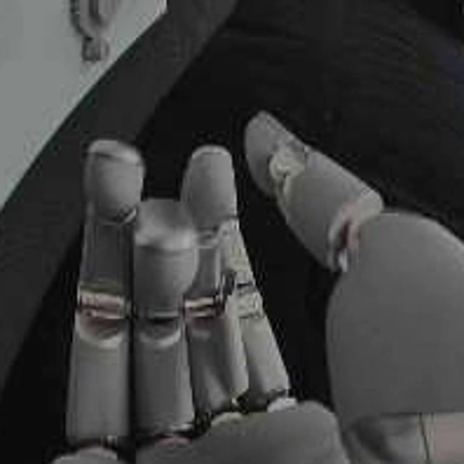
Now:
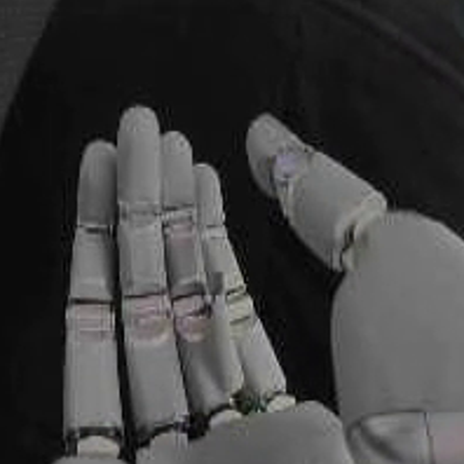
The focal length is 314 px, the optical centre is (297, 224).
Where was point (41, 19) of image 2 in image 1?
[48, 257]
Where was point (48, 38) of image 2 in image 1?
[55, 275]
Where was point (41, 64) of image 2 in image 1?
[47, 305]
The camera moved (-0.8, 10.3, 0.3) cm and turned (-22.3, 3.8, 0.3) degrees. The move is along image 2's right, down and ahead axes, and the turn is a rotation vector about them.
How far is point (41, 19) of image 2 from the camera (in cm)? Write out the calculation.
Match in image 1: (48, 257)
Lens distortion: too large to triangulate
Estimated depth ≈ 24.1 cm
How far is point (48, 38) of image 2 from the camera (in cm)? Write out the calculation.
Match in image 1: (55, 275)
Lens distortion: too large to triangulate
Estimated depth ≈ 25.6 cm
